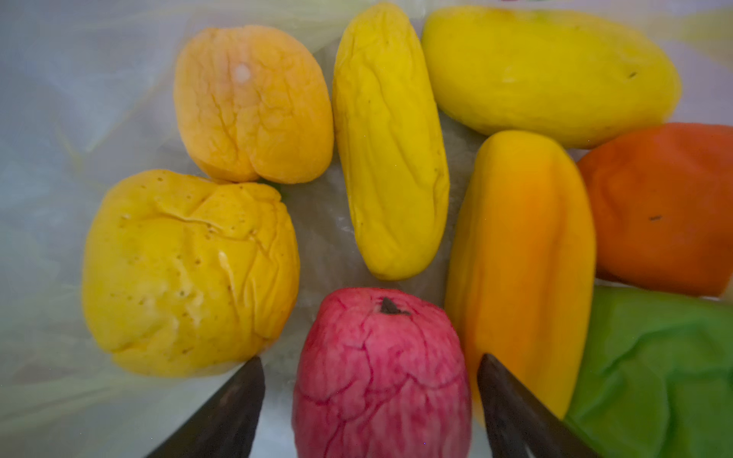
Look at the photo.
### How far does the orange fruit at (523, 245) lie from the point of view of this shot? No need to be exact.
I'd estimate 100 millimeters.

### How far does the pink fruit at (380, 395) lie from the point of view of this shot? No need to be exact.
I'd estimate 76 millimeters.

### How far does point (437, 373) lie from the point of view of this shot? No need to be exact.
I'd estimate 80 millimeters.

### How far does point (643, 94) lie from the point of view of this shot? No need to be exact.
I'd estimate 112 millimeters.

